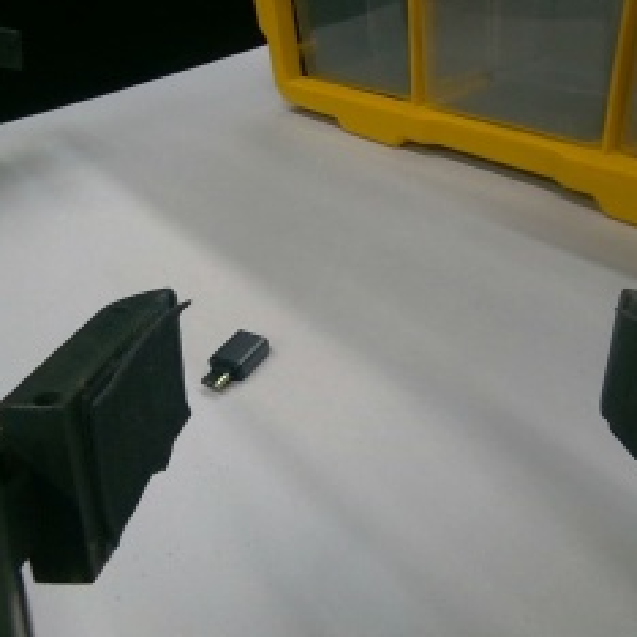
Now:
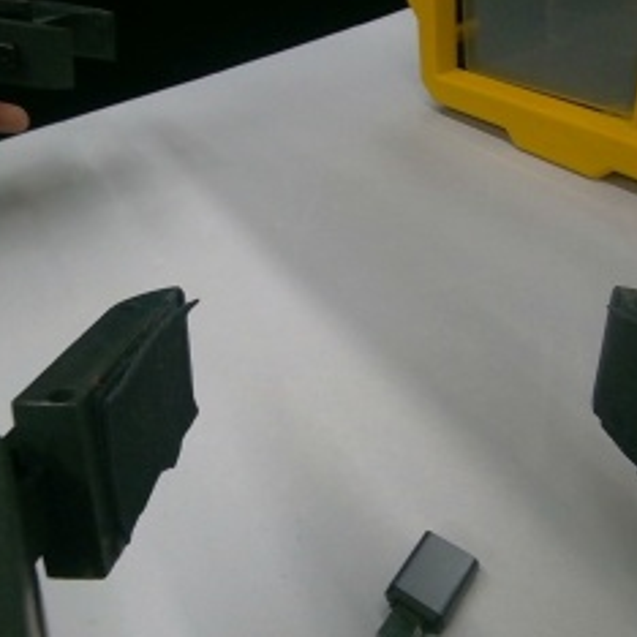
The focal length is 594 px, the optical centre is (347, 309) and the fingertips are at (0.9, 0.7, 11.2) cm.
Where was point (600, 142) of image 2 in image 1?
[393, 118]
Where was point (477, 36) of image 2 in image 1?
[315, 52]
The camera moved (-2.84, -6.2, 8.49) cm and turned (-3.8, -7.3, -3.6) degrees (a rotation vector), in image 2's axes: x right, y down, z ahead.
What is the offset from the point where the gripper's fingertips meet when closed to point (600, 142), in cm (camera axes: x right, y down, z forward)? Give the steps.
In image 1: (393, 118)
Lens distortion: small
Corrected for the turn = (393, 118) rotated by (3.8, 7.3, 3.6) degrees = (486, 75)
Parallax in x = 486 - 600 = -114 px
Pixels from centre = 486 - 347 = 139 px
Depth = (focal length * move right - pixels from centre * move ahead) / parallax = (594 * (-2.84) - 139 * 8.49) / (-114) = (-1686.96 - 1180.11) / (-114) = -2867.07 / (-114) = 25.1 cm
Right of the camera = (x - centre x) * depth / focal length = (600 - 347) * 25.1 / 594 = 10.7 cm
Down from the camera = (y - centre y) * depth / focal length = (142 - 309) * 25.1 / 594 = -7.1 cm
Offset = (right, down, depth) - fingertips = (10.7, -7.1, 25.1) - (0.9, 0.7, 11.2) = (9.8, -7.8, 13.9) cm
Between the fingers? no
